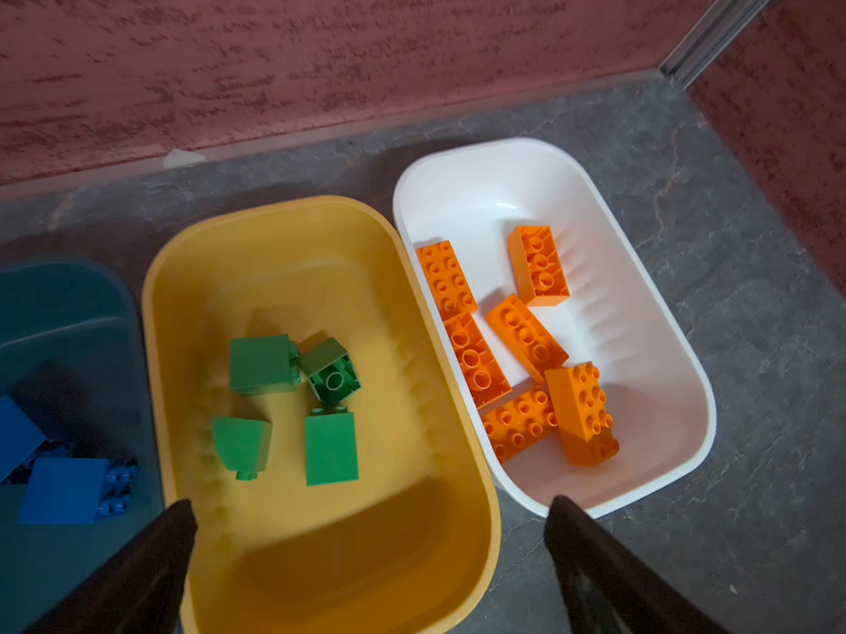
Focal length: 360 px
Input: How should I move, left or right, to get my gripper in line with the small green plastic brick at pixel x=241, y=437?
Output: Left, that's it.
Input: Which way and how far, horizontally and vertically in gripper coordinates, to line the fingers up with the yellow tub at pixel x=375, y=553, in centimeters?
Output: To line the gripper up with the yellow tub at pixel x=375, y=553 in its own frame, it should move 0.5 cm right and 14.8 cm down.
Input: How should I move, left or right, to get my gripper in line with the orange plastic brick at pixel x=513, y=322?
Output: Right, that's it.
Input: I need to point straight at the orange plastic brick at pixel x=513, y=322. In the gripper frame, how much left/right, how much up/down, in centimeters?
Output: Move the gripper 11.9 cm right and 4.9 cm down.
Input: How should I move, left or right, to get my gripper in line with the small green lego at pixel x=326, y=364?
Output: Left, that's it.
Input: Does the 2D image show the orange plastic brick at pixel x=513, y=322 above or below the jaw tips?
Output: The orange plastic brick at pixel x=513, y=322 appears above the jaw tips in the 2D image.
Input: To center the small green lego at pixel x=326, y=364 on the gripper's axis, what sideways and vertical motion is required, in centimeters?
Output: The sideways and vertical offset from the gripper's axis to the small green lego at pixel x=326, y=364 is 2.7 cm left and 4.8 cm down.
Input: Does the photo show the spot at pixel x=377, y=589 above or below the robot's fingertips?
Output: The spot at pixel x=377, y=589 appears below the robot's fingertips in the photo.
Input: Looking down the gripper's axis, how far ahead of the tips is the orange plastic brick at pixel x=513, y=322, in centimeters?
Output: Still 19.4 cm.
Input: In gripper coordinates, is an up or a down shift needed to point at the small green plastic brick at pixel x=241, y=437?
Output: The gripper should go down.
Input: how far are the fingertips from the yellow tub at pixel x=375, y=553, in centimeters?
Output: 16.9 cm from the fingertips.
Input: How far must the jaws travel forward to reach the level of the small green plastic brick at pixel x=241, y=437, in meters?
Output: 0.104 m more.
